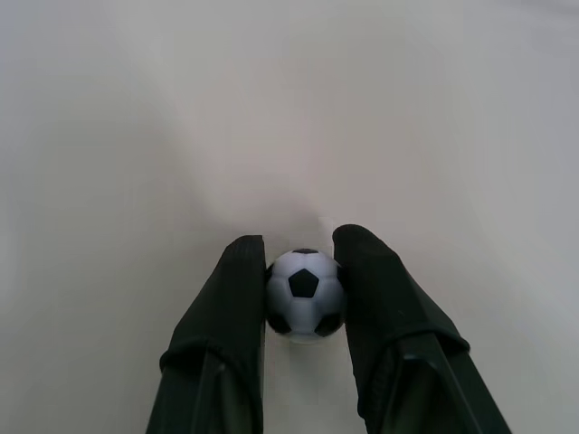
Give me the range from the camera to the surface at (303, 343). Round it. about 8 centimeters
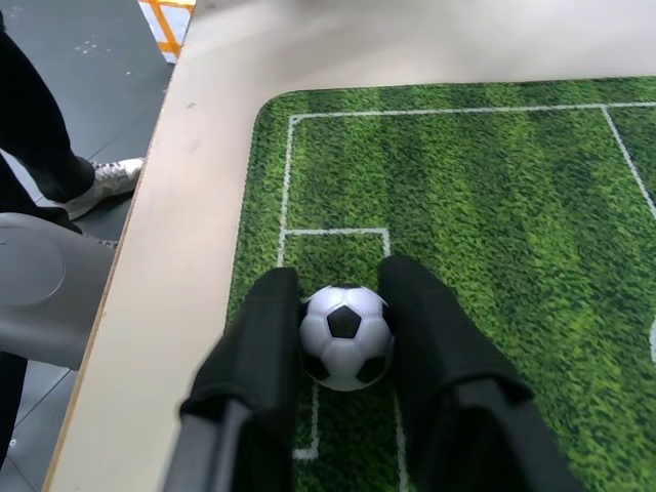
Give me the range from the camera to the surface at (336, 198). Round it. about 12 centimeters
